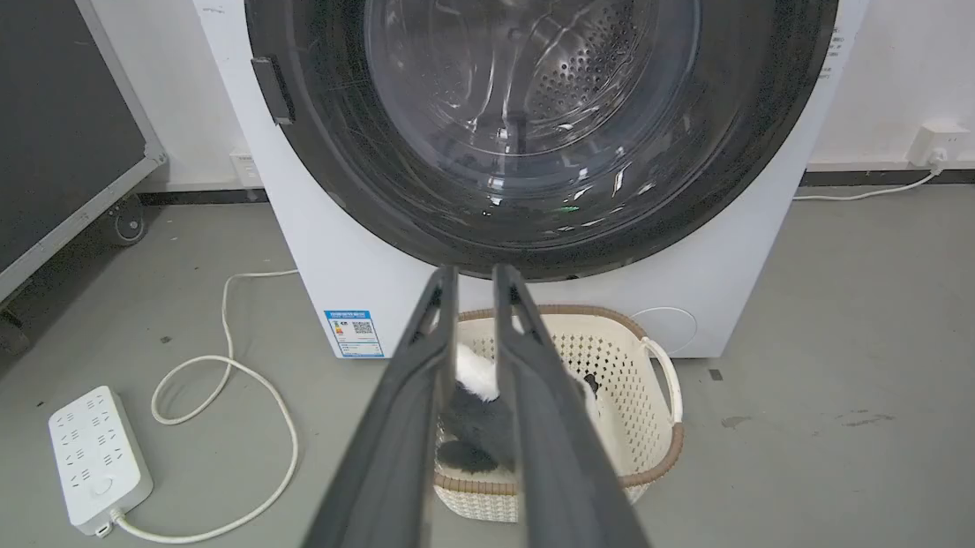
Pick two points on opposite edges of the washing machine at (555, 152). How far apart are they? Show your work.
Actual size ≈ 60.0 cm
Edges: (251, 152), (810, 152)
Size in pixels = 810 - 251 = 559 px
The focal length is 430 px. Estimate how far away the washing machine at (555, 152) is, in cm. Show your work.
Depth = focal length · actual size / size in pixels = 430 · 60.0 / 559 = 46.2 cm
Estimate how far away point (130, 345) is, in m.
0.802
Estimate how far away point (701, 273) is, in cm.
54.9
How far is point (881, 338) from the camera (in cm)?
69.6
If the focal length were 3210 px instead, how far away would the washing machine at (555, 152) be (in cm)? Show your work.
Depth = focal length · actual size / size in pixels = 3210 · 60.0 / 559 = 344.5 cm
